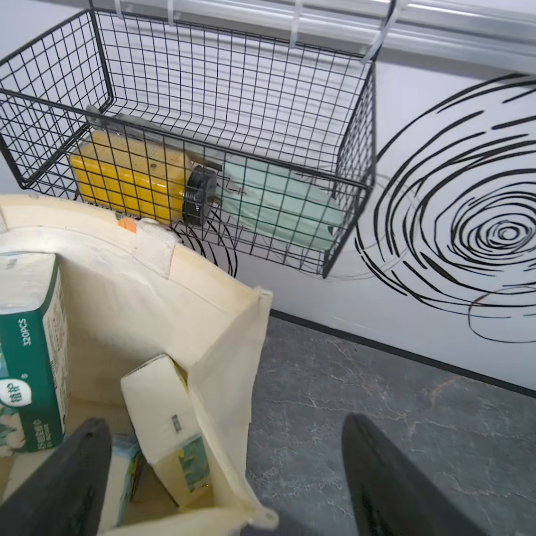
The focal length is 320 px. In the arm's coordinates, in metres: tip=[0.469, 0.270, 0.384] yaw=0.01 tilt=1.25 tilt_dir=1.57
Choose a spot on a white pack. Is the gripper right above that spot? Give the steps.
White pack: at (161, 411)
Going straight down, the gripper lands at: (216, 495)
Gap right in the image ≈ -0.050 m
Gap up in the image ≈ 0.083 m
Image right, in the arm's axes = (cos(yaw), sin(yaw)) = (cos(0.01), sin(0.01)) = (1.000, 0.010)
Image up, in the arm's axes = (-sin(yaw), cos(yaw)) = (-0.010, 1.000)
Move = gap right * image right + gap up * image up = -0.050 * (1.000, 0.010) + 0.083 * (-0.010, 1.000) = (-0.051, 0.083) m
New position = tip + move = (0.469, 0.270) + (-0.051, 0.083) = (0.418, 0.353) m
Length of the move = sqrt((-0.051)^2 + 0.083^2) = 0.097 m
Lined up (within 0.02 m)? 0.097 >= 0.02, so no
